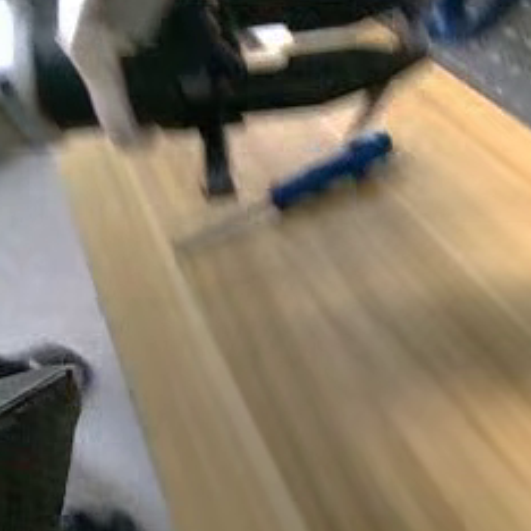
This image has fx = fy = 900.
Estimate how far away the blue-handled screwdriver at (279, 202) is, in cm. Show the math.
Physical size: about 13.2 cm
Endpoints: (216, 239), (391, 139)
Apparent size = sqrt((391 - 216)^2 + (239 - 139)^2) = 202 px
Depth = focal length * physical size / apparent size = 900 * 13.2 / 202 = 58.8 cm
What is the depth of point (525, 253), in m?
0.47
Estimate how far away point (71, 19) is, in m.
0.30
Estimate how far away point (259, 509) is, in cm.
38.6
